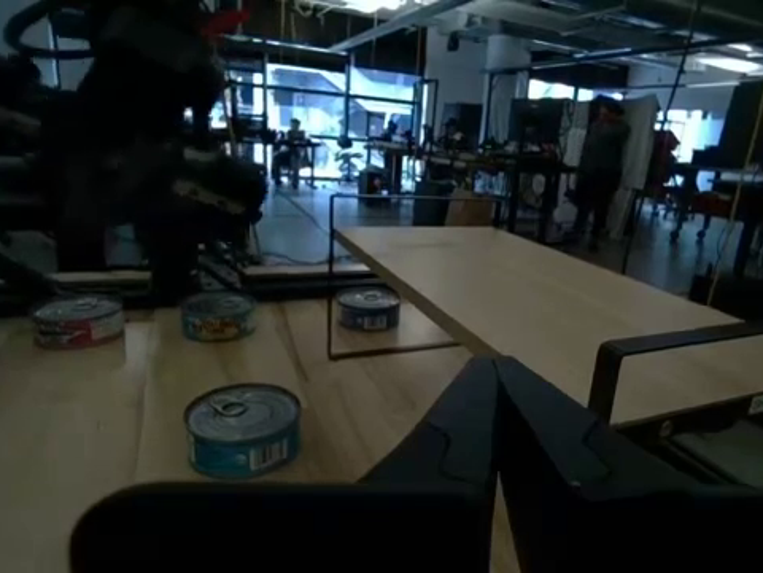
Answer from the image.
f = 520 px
[request] Give me the fingertip distance to the can at [244, 416]. [cm] Reply in plain English.
[reply] Approximately 32.8 centimeters.
